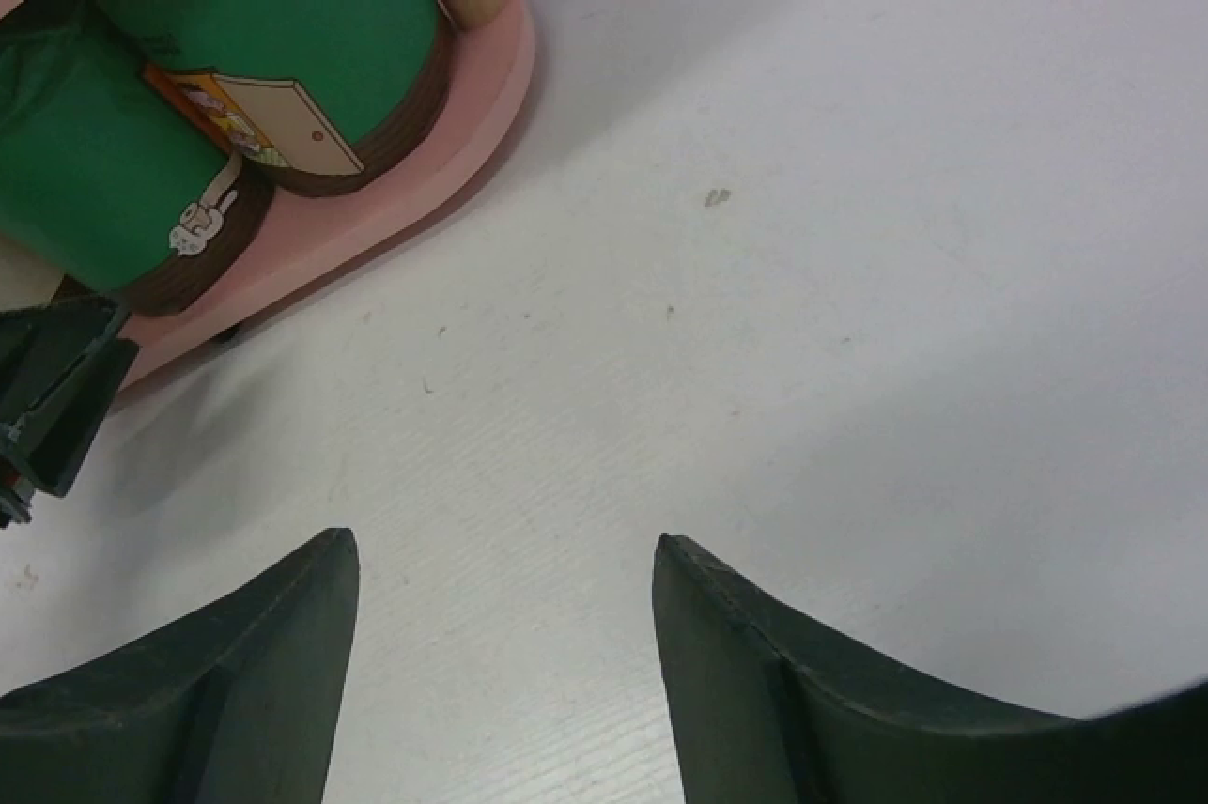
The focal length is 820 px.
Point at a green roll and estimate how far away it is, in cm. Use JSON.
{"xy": [40, 132], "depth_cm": 31.8}
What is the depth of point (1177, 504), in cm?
22.9
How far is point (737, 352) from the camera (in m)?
0.304
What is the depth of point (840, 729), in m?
0.064
